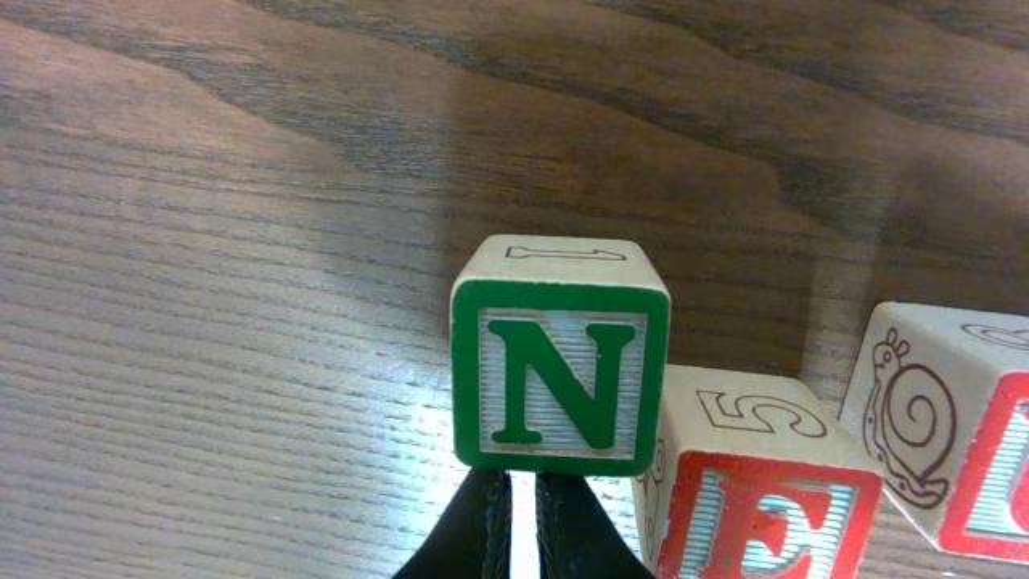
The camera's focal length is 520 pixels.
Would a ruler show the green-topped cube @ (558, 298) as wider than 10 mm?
Yes
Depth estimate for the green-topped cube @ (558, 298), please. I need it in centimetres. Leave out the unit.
6.8
